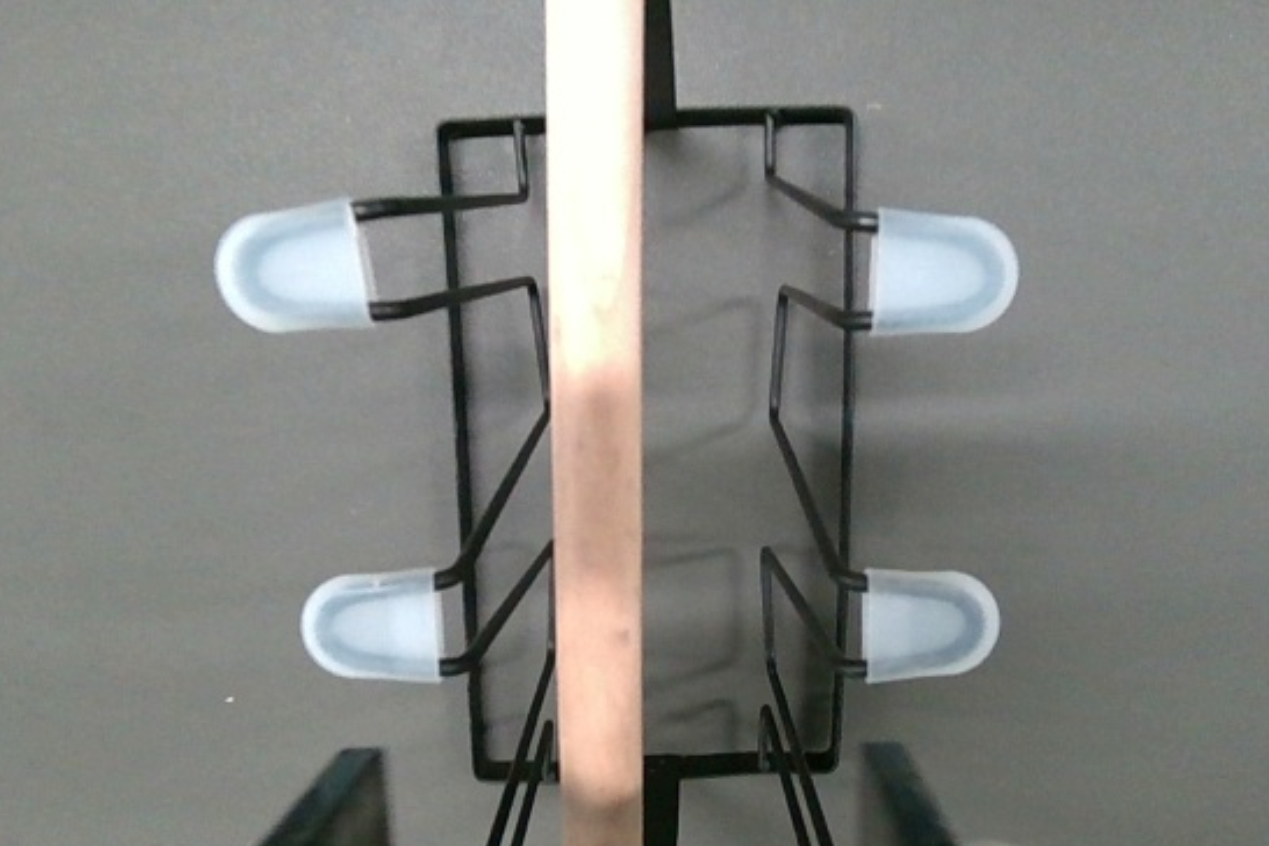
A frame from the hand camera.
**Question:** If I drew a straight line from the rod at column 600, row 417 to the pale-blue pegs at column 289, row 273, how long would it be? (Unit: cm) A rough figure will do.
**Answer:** ~6 cm

